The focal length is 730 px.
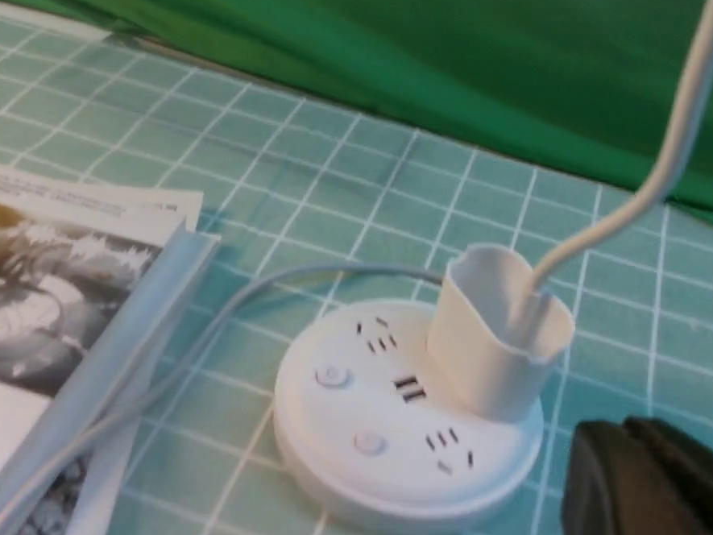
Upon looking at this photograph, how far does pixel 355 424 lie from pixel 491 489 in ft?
0.219

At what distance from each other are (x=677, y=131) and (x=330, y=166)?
0.316m

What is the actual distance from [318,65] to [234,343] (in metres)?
0.261

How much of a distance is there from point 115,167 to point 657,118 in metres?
0.372

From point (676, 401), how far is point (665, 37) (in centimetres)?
23.3

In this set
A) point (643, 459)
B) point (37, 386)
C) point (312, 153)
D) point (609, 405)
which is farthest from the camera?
point (312, 153)

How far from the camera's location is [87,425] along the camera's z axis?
1.080 feet

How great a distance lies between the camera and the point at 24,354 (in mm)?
335

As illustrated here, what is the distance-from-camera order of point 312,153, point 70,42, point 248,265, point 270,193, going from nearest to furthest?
point 248,265
point 270,193
point 312,153
point 70,42

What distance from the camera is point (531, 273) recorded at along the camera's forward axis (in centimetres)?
33.6

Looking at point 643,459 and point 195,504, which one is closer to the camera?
point 643,459

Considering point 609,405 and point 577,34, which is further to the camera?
point 577,34

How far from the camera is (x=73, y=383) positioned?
0.332 m

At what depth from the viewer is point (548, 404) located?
0.398 meters

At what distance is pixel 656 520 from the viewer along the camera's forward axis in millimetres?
89

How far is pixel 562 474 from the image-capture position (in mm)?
369

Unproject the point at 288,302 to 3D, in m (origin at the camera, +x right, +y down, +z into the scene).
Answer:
(-0.040, 0.021, 0.427)

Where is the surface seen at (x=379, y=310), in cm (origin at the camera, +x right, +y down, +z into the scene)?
(1.2, 2.3, 39.1)

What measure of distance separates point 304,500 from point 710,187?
0.368 m

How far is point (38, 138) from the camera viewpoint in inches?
19.90

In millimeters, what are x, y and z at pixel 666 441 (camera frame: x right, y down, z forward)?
(46, 26, 110)

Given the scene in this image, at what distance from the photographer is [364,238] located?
472 millimetres

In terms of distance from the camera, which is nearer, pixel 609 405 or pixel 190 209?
pixel 609 405
